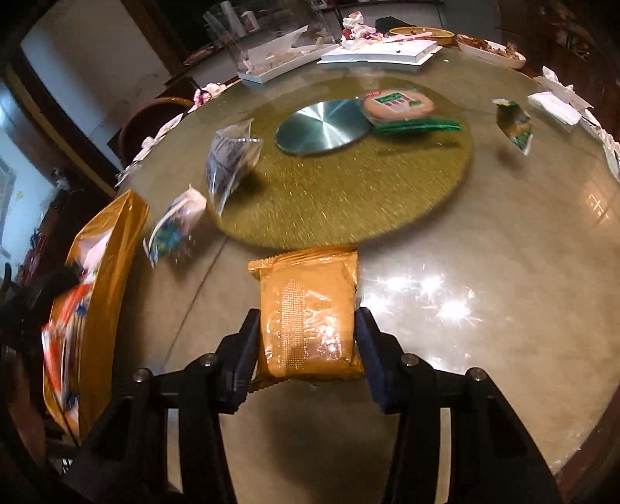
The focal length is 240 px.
**Question:** Check the photo: how much farther is the spot at <397, 230> than the spot at <413, 427>? Roughly is fine. Reply in plain English.
**Answer:** Something like 0.13 metres.

**Question:** Check the photo: how much farther is the spot at <364, 271> than the spot at <448, 419>? Roughly is fine. Reply in plain English.
**Answer:** Something like 0.07 metres.

**Question:** Check the photo: how much farther is the spot at <421, 201> than the spot at <481, 332>? Roughly is fine. Reply in plain English.
**Answer:** Something like 0.04 metres.

